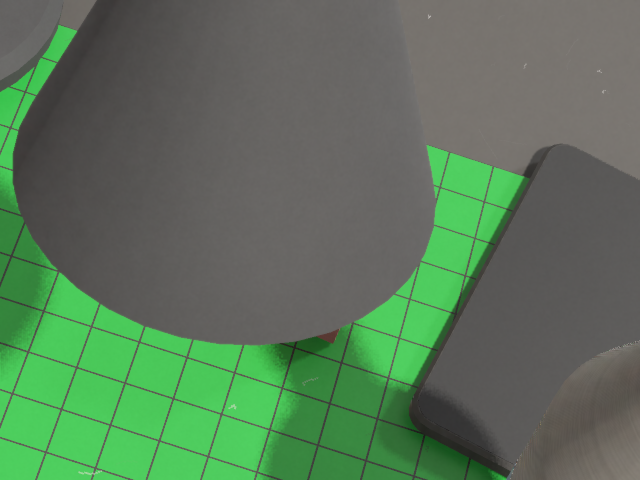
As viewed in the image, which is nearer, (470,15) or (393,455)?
(393,455)

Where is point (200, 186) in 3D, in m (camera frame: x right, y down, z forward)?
(-0.025, -0.011, 0.508)

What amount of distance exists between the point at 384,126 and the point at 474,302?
0.35 m

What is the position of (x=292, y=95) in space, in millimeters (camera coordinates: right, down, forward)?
(-6, -30, 498)

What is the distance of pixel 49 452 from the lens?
2.652 ft

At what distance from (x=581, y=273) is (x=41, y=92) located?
372 mm

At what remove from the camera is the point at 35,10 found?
885mm

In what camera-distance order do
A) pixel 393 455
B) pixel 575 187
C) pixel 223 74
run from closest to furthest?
pixel 223 74
pixel 393 455
pixel 575 187

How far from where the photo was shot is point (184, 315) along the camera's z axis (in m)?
0.52

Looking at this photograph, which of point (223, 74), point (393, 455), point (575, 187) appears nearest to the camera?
point (223, 74)

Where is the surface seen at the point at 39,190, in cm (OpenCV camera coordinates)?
(-6.3, -1.1, 53.6)

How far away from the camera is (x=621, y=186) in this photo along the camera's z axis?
90.8 centimetres

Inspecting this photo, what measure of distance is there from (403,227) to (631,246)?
0.37 meters

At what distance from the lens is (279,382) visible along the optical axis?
0.84m

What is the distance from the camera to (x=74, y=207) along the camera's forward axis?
526 millimetres

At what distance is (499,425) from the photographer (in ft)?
2.76

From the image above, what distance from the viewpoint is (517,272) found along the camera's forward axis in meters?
0.88

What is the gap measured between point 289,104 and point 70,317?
354mm

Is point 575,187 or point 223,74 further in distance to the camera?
point 575,187

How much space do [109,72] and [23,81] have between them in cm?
38.4

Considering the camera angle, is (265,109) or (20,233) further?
(20,233)

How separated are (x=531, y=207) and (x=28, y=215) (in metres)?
0.38

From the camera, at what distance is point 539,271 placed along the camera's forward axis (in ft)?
2.88
